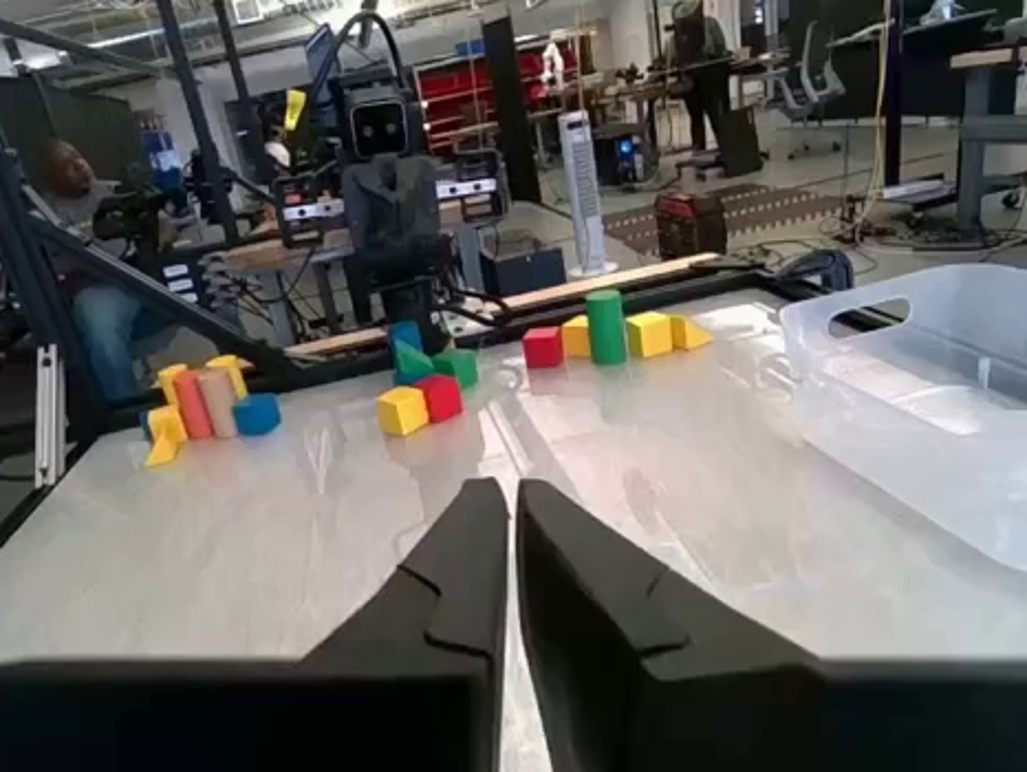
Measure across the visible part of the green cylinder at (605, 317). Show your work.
True span ≈ 6.5 cm
Edge pixels: (602, 290), (610, 362)
Span in pixels = √((610 − 602)² + (362 − 290)²) = 72 px
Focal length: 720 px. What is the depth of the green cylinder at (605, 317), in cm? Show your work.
Depth = focal length × true span / span in pixels = 720 × 6.5 / 72 = 65.0 cm
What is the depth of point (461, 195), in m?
0.640
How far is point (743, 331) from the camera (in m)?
0.650
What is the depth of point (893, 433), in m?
0.370
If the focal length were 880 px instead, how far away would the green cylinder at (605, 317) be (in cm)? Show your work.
Depth = focal length × true span / span in pixels = 880 × 6.5 / 72 = 79.4 cm
